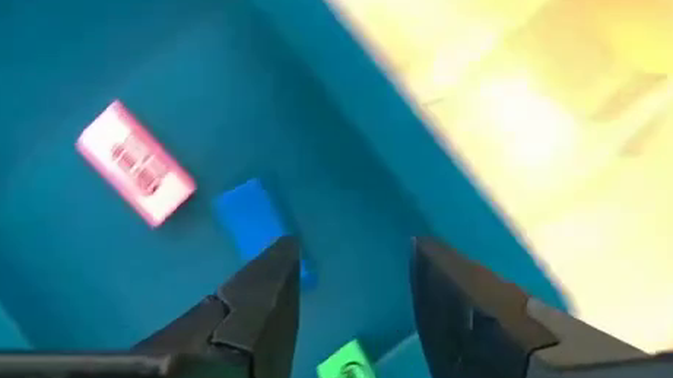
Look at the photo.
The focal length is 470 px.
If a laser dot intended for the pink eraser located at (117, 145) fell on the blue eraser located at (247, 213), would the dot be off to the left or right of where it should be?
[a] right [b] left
[a] right
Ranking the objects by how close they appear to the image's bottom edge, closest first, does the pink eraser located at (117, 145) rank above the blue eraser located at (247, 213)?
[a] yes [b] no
[b] no
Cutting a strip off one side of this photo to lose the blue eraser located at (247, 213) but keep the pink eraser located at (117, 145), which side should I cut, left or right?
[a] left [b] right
[b] right
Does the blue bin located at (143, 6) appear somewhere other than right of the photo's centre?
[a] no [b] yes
[b] yes
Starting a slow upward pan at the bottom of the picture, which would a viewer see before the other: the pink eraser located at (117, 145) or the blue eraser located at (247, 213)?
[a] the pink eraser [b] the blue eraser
[b] the blue eraser
